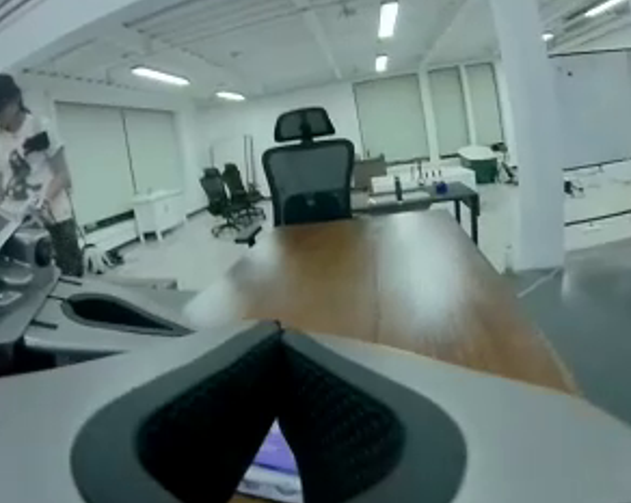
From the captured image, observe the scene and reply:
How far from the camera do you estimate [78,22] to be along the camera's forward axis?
192.4 centimetres

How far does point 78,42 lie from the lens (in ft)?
7.305

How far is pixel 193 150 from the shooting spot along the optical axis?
17.045ft

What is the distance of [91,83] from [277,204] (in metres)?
4.588

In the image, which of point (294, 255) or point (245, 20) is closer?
point (294, 255)

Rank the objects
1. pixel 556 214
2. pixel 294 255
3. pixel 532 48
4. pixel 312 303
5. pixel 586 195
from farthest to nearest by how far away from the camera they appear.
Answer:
1. pixel 586 195
2. pixel 556 214
3. pixel 532 48
4. pixel 294 255
5. pixel 312 303

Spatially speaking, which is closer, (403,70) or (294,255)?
(294,255)

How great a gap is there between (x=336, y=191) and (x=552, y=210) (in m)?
1.336

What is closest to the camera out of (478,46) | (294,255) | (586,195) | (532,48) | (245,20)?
(294,255)

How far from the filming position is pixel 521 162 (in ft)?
6.048

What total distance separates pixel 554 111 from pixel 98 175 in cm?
598.5

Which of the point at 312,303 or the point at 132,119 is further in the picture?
the point at 132,119

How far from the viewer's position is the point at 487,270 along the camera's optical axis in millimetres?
587

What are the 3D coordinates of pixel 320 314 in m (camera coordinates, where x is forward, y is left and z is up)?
(0.570, -0.010, -0.107)

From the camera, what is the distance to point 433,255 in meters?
0.710

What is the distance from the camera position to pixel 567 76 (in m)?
1.889

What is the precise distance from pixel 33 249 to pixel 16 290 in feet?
0.101

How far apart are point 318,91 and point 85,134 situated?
13.051 feet

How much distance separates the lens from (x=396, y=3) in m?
2.532

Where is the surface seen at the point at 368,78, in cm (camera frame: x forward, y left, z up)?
(478.2, -91.5, 276.2)

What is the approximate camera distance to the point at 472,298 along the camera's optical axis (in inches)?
20.20

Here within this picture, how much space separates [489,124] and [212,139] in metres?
4.887

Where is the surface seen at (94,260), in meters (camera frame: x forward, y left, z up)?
(4.191, 3.166, -0.257)
